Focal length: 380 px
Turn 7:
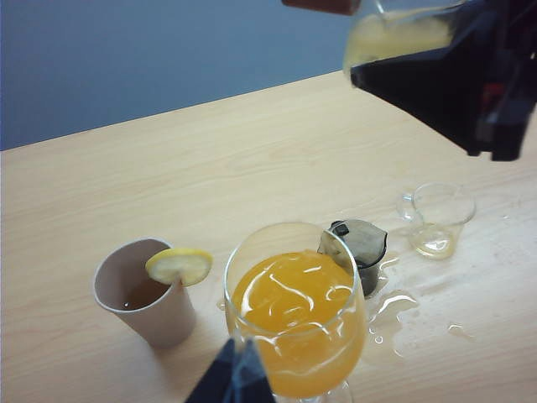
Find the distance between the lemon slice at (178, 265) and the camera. around 315 mm
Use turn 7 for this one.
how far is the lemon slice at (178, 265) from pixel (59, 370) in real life around 182 mm
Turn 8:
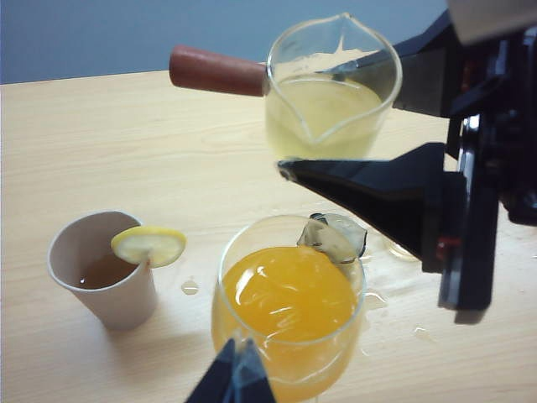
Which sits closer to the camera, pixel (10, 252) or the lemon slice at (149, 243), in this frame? the lemon slice at (149, 243)
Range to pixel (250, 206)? around 453 mm
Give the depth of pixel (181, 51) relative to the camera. around 179 mm
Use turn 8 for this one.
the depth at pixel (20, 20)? around 544 mm
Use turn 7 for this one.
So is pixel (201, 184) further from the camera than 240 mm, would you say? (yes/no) yes
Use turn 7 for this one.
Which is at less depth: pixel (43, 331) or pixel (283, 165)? pixel (43, 331)
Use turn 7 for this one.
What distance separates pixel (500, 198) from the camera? around 457 mm
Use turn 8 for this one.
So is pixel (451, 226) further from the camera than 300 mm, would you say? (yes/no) no
